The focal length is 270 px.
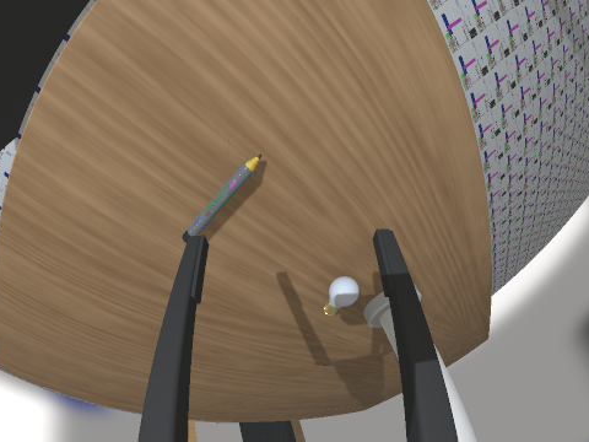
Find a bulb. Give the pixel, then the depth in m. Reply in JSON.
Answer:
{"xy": [341, 295], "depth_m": 0.274}

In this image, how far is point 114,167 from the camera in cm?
15.4

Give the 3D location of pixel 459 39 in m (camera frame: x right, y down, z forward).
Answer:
(0.746, -0.809, 0.876)

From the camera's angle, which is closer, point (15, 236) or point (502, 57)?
point (15, 236)

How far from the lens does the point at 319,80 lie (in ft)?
0.514

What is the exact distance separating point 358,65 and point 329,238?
153 mm

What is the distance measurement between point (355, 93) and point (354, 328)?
0.356 m

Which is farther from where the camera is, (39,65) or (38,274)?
(39,65)

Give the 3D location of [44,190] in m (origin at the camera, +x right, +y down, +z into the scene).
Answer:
(-0.187, -0.023, 0.143)

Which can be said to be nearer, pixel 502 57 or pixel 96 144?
pixel 96 144

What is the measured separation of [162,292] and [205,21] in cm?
23.6

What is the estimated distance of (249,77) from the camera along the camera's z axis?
0.145 m

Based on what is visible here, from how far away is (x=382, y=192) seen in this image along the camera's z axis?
0.763 feet

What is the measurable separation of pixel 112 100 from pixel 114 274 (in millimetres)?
160

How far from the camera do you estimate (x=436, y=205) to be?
0.873ft

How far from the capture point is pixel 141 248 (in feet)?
0.665

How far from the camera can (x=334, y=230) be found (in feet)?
0.810

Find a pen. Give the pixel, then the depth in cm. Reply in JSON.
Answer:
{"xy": [222, 198], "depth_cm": 18.3}

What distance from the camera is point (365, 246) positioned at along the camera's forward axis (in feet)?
0.901
